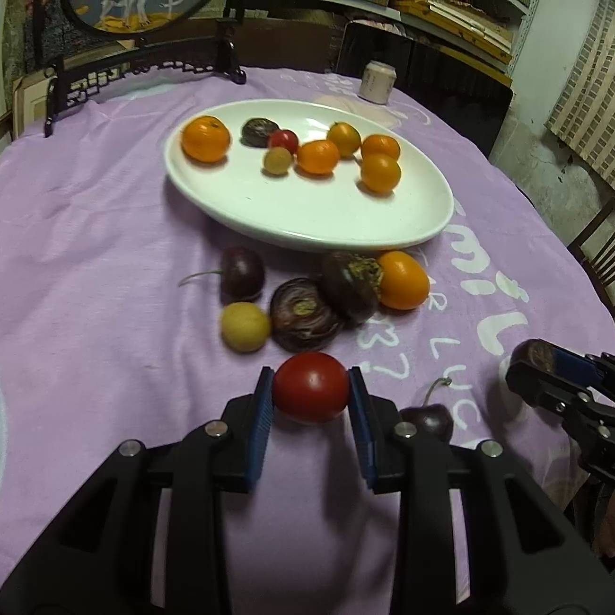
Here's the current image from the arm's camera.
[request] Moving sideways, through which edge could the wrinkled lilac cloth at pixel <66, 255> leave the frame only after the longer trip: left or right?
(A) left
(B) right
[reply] B
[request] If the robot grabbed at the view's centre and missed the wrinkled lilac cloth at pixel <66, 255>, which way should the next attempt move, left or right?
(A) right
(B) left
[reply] B
